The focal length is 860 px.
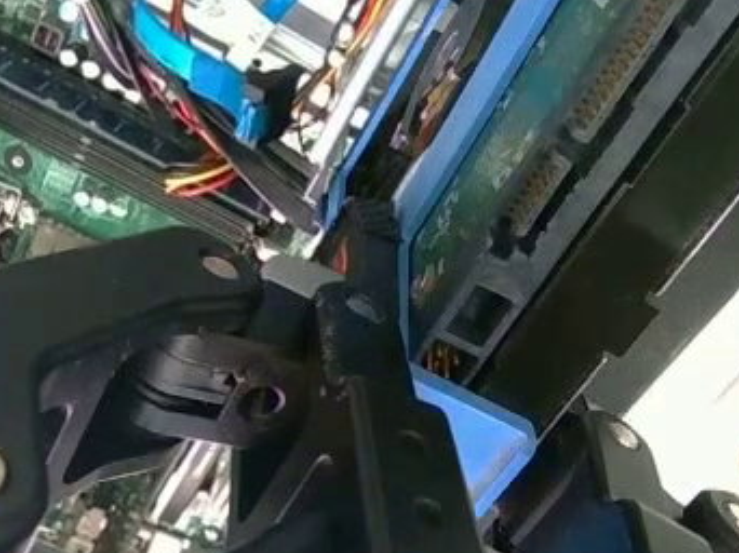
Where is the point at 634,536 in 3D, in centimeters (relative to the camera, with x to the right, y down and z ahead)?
(2.9, 2.9, 9.2)

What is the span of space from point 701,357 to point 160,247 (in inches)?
14.52

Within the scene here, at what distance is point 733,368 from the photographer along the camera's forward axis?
16.61 inches

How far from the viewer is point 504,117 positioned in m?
0.132

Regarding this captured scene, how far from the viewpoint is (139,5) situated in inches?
7.91

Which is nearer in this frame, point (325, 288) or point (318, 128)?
point (325, 288)

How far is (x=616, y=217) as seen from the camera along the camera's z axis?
0.380 ft

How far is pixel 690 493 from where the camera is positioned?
1.499 feet

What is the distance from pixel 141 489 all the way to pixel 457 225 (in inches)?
14.13

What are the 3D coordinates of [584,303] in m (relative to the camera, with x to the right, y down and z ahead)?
(0.030, 0.004, 0.121)

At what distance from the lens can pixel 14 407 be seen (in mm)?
73

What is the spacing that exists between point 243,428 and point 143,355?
0.050ft

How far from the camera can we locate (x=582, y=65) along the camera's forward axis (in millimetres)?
114

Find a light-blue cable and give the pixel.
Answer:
[158, 37]

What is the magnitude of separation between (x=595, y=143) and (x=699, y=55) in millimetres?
16

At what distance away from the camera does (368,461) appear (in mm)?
82

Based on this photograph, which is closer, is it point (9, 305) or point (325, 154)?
point (9, 305)

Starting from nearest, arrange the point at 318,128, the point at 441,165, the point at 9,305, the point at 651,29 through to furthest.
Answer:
1. the point at 9,305
2. the point at 651,29
3. the point at 441,165
4. the point at 318,128
